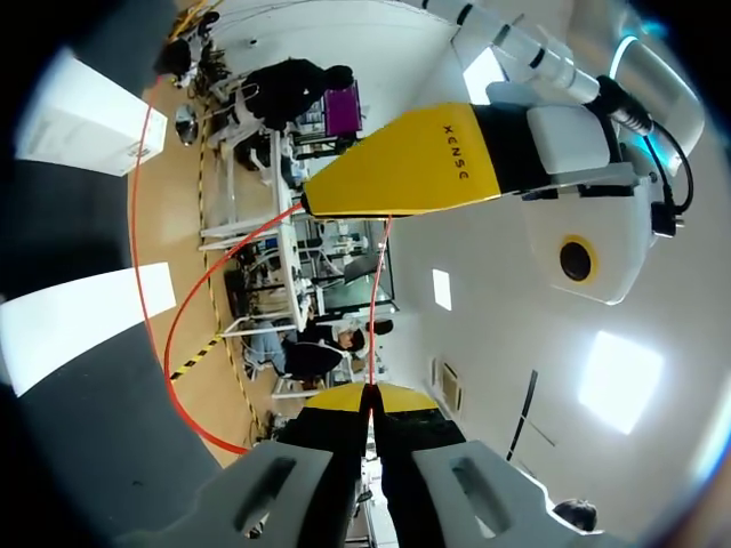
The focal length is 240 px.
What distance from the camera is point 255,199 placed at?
10.022ft

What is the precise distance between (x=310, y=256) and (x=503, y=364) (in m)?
2.580

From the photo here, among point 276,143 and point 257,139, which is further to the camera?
point 257,139

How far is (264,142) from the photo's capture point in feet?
7.882

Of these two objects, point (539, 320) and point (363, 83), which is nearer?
point (539, 320)

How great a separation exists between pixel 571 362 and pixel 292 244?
2.390 meters

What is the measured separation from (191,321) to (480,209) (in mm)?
2839

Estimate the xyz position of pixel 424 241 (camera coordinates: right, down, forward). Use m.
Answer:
(0.927, -0.669, 4.143)

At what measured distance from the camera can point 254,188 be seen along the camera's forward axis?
9.786 feet

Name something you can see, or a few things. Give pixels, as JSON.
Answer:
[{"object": "strap", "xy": [167, 344]}]

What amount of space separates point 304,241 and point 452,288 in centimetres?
211.7

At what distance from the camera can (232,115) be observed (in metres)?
1.198

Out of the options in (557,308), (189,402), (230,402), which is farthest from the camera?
(230,402)

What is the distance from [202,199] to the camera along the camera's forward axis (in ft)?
5.193

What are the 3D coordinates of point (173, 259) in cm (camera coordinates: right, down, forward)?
(-130.1, -13.0, 118.0)

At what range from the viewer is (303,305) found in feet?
5.878

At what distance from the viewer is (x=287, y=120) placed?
1.345 meters

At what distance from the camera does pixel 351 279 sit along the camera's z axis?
1.999 meters
